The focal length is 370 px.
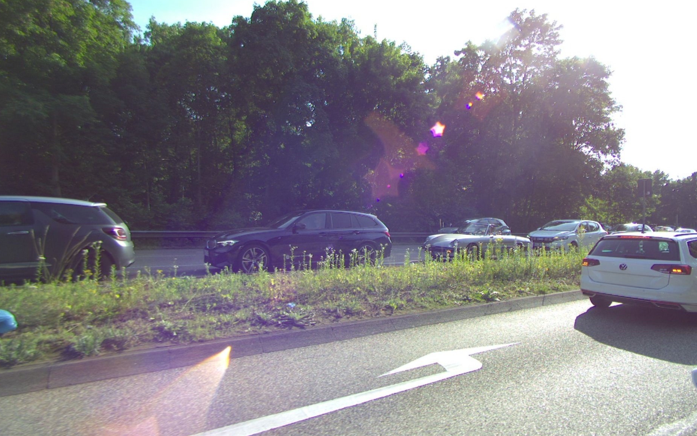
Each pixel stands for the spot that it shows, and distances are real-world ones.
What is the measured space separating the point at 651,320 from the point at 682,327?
0.38 metres

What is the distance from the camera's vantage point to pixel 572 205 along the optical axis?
46.2 meters

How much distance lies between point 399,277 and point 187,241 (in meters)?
14.9

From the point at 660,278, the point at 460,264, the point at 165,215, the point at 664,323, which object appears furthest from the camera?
the point at 165,215

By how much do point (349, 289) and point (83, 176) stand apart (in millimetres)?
19636

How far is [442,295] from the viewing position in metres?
6.62

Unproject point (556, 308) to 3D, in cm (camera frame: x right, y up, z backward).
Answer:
(378, -158, -665)

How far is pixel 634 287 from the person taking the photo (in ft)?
16.2

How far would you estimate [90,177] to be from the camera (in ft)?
65.4

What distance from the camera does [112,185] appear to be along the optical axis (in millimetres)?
19178

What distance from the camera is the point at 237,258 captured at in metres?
7.62

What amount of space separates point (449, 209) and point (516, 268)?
2158 cm

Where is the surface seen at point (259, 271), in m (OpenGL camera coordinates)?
(-1.62, -0.94, -6.71)

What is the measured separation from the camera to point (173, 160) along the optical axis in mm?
26732

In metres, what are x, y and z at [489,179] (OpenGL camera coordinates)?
(12.10, 3.20, -31.72)

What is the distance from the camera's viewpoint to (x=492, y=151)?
104ft

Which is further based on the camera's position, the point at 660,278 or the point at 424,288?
the point at 424,288

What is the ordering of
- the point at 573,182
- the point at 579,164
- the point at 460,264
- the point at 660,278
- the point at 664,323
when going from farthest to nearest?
the point at 573,182, the point at 579,164, the point at 460,264, the point at 664,323, the point at 660,278

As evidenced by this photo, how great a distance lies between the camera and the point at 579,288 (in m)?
6.00

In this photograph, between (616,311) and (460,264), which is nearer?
(616,311)

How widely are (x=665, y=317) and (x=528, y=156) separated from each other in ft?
90.3

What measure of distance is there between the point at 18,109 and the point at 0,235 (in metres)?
11.0

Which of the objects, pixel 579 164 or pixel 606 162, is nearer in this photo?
pixel 579 164
